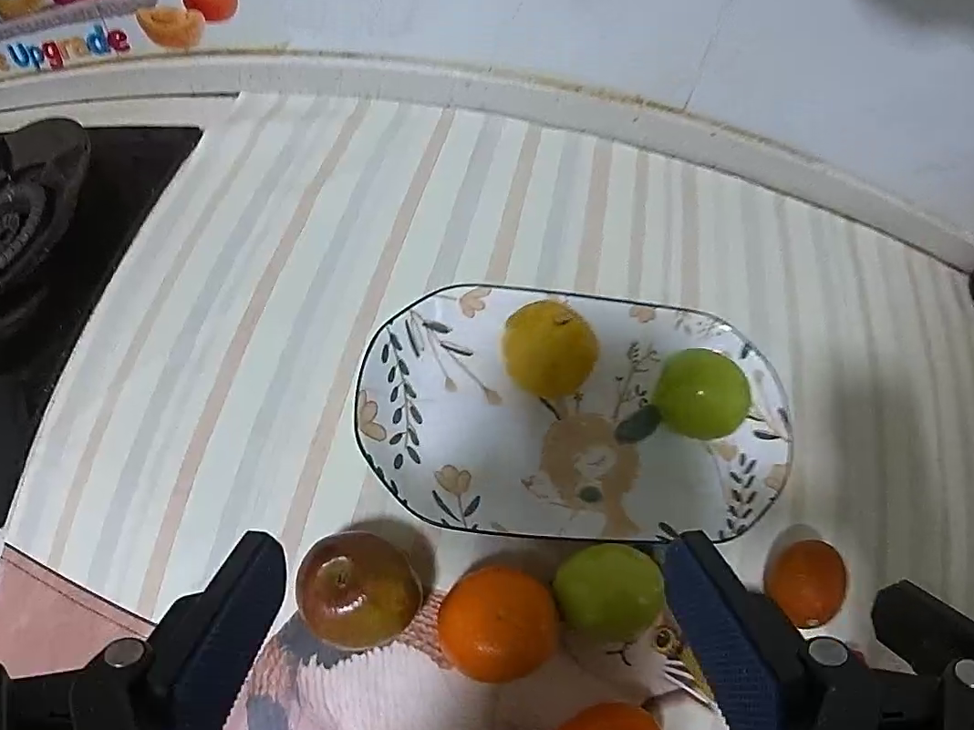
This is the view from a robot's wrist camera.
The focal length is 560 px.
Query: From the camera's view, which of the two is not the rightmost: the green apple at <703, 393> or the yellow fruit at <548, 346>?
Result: the yellow fruit
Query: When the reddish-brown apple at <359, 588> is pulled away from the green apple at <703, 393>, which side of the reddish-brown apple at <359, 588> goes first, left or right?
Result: left
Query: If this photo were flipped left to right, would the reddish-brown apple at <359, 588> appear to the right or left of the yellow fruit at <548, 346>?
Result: right
